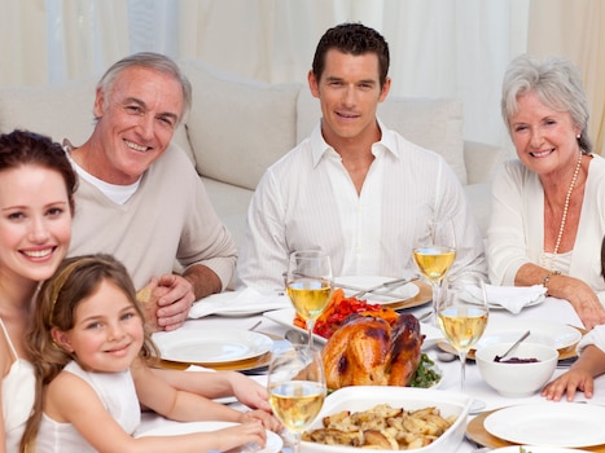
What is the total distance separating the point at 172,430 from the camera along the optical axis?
1794mm

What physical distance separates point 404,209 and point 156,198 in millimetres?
651

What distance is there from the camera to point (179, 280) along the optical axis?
8.05 feet

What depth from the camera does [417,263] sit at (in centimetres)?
223

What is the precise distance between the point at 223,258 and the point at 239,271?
0.19ft

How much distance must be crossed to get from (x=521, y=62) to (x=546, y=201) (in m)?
0.35

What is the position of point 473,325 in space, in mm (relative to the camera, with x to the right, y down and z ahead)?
(259, 150, 1808)

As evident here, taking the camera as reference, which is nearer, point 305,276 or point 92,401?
point 92,401

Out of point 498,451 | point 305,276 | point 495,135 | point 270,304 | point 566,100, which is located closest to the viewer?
point 498,451

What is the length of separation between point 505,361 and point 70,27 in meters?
5.06

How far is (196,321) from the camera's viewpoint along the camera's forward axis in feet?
7.91

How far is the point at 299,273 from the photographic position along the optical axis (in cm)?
202

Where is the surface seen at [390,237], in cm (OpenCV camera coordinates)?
(23, 3, 306)

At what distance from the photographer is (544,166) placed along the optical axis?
9.41 ft

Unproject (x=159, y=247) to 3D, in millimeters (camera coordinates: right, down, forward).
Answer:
(-337, 51, 2840)

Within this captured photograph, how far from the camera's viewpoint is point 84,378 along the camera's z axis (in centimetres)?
174

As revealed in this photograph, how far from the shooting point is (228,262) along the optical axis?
3.06 m

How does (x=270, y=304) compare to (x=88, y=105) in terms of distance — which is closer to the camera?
(x=270, y=304)

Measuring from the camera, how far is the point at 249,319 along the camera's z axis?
240cm

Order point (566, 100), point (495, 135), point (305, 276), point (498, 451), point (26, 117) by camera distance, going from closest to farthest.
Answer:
point (498, 451), point (305, 276), point (566, 100), point (26, 117), point (495, 135)

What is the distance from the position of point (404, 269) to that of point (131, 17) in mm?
4494

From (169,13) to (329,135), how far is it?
424 cm
